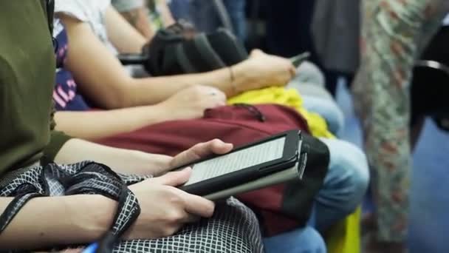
In the comparison between point [19, 159] and the yellow bag @ [286, 101], the closer to the camera is point [19, 159].
The depth of the black backpack is 1.6 m.
The distance separating the yellow bag @ [286, 101] and the black backpack @ [188, 52] is roughly 0.2 m.
The distance between the lens and point [111, 183] is 1.2 m.
The estimated depth of point [183, 114] from the camera is 1.5 m.
Measured from the camera, point [66, 46] is 1.5 m away.
